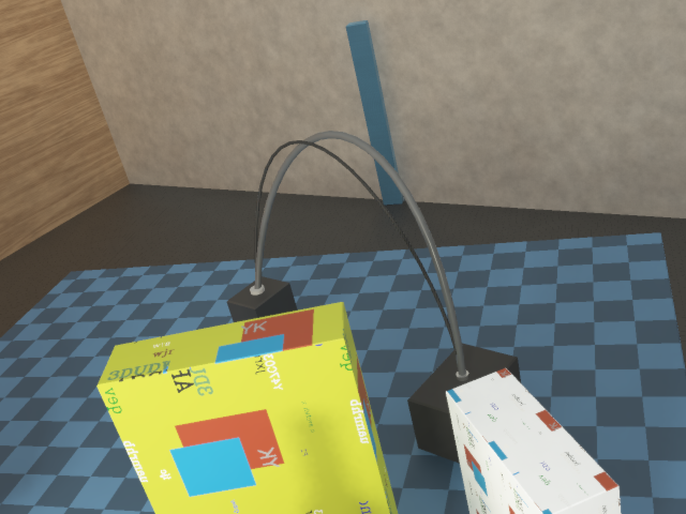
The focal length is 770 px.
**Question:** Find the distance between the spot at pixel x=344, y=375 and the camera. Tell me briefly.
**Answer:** Depth: 23.6 in.

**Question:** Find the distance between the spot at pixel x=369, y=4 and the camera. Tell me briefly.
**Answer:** Depth: 108.6 in.

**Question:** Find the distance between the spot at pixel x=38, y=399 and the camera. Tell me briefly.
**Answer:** Depth: 47.0 in.

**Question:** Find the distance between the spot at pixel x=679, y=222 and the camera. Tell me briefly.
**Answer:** Depth: 98.8 in.

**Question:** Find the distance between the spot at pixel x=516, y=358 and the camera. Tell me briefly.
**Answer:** Depth: 35.6 in.

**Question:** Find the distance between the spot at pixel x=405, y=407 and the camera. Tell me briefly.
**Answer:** Depth: 38.8 in.

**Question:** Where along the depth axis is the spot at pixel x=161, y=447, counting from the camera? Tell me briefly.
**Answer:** About 24.8 in.

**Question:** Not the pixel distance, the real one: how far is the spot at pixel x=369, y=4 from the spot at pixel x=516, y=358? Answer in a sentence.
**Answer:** The distance is about 83.5 in.

